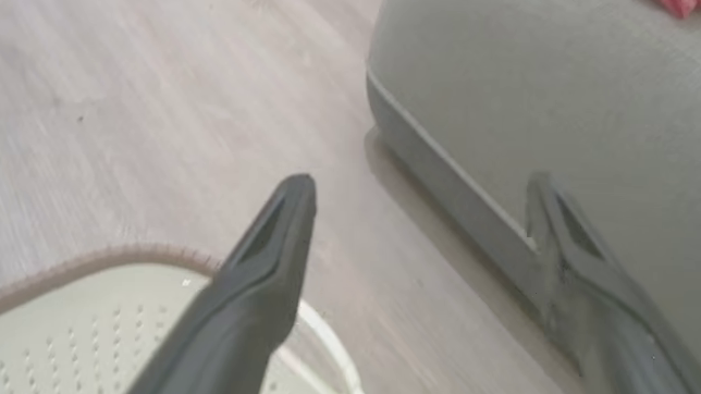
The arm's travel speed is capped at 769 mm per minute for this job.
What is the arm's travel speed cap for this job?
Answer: 769 mm per minute
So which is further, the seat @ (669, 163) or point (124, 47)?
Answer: Point (124, 47).
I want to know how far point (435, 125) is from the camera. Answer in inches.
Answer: 22.5 inches.
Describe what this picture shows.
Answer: Two dark gripper fingers reach over a pale wood-look floor, with a grey upholstered piece of furniture on the right and a cream perforated object at the lower left.
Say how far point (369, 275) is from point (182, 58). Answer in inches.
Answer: 15.8 inches.
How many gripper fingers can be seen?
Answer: Two fingers
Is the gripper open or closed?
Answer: The gripper is open.
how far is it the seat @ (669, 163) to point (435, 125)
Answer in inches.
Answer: 9.6 inches.
